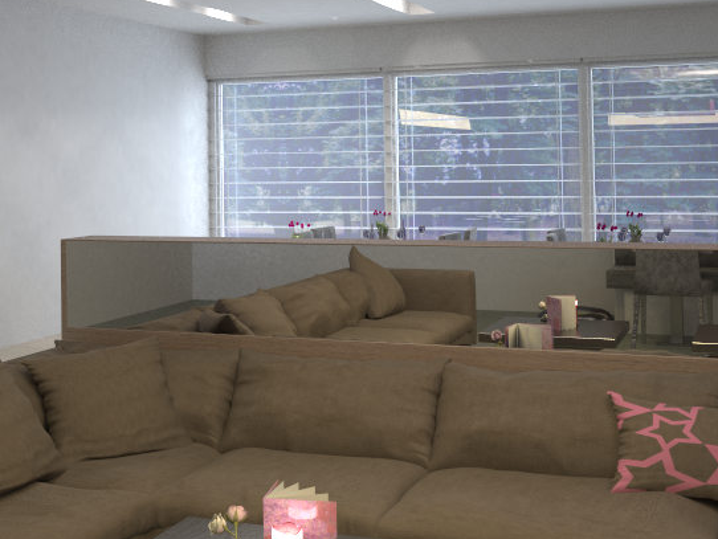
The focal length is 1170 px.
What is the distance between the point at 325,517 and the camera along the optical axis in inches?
100

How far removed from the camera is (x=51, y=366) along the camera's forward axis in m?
3.62

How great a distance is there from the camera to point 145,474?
3.40 metres

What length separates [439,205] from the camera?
10648 millimetres

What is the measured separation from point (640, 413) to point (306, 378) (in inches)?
39.4

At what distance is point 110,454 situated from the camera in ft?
11.7

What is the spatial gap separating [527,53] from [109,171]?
3714mm

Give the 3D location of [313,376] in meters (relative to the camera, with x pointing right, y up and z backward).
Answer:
(-0.14, -0.33, -3.69)

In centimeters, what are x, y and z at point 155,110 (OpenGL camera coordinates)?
(-179, 139, -1017)

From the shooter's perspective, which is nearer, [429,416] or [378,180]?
[429,416]

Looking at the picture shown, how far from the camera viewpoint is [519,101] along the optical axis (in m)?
10.3

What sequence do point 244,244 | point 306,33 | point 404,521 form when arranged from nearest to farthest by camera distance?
point 404,521, point 244,244, point 306,33

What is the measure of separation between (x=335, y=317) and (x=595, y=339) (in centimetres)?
84

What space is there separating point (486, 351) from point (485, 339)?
0.04m

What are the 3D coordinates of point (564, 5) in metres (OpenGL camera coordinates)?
(1.67, 2.13, -9.44)

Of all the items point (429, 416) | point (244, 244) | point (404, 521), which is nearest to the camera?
point (404, 521)

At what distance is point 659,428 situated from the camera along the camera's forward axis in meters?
3.25

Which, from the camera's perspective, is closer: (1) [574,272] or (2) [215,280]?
(1) [574,272]

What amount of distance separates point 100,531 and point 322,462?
0.75 m

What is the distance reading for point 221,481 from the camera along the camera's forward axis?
333cm

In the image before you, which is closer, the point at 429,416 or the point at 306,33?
the point at 429,416

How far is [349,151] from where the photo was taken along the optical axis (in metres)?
10.8

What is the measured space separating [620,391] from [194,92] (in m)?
8.07
